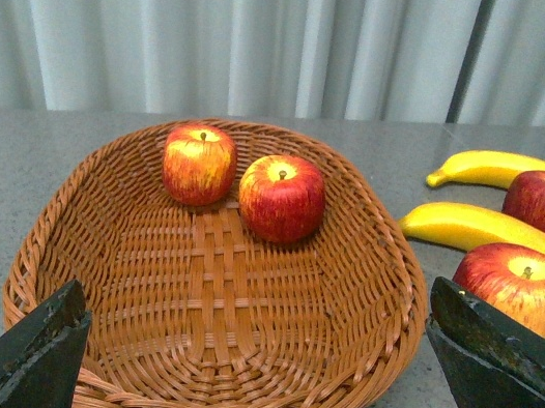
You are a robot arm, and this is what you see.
Operator: How should the TCP move vertically in its camera image, up or down, to point straight at the apple basket @ <228, 333>? Tell me briefly.
Robot: Should be down.
Operator: How far apart sideways are the gripper tips and the small apple @ <502, 273>, and in what direction? Tell me briefly.
Robot: Around 16.3 centimetres right.
Operator: Advance the TCP 20 centimetres along its approach direction: would it remain short of the apple basket @ <228, 333>?
Robot: No
